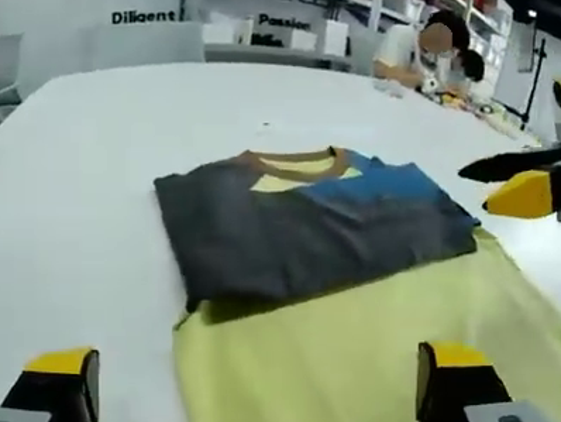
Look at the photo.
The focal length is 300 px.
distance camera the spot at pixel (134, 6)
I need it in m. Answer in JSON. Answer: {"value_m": 1.769}
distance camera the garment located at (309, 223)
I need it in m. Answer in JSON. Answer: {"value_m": 0.259}
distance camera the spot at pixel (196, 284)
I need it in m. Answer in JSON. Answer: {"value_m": 0.173}
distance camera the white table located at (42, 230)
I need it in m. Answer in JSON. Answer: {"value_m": 0.198}
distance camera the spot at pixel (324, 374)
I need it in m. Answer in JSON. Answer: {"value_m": 0.153}
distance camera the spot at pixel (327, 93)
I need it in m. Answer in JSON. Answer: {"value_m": 0.703}
